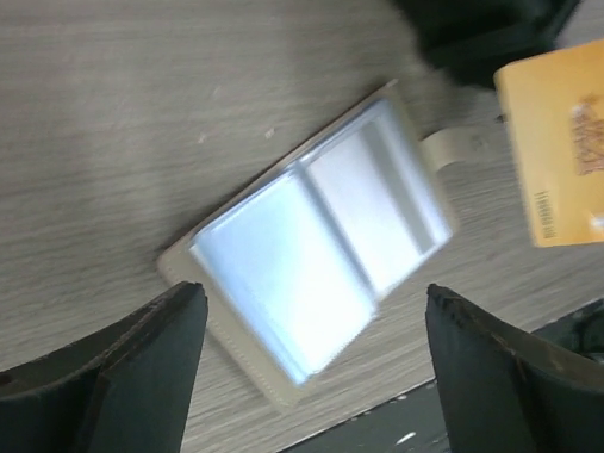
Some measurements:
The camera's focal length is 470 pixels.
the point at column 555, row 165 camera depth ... 0.178 m
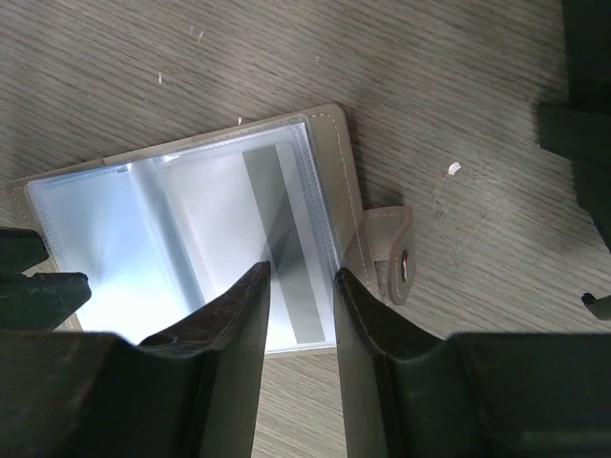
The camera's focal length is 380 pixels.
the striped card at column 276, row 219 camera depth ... 0.147 m
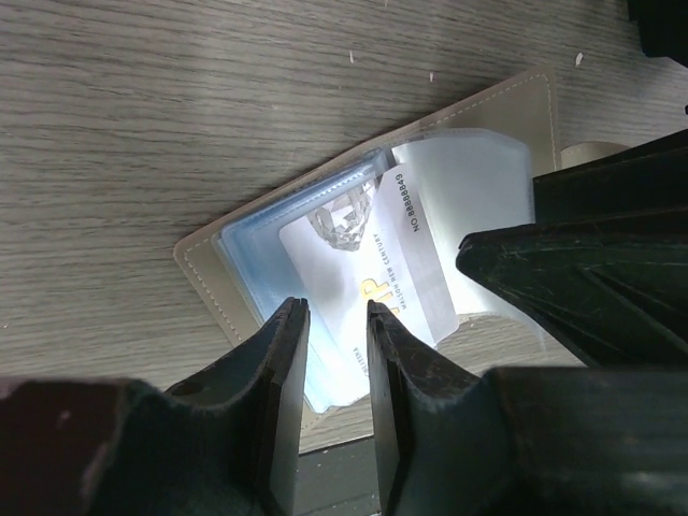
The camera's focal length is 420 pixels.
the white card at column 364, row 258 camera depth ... 0.161 m
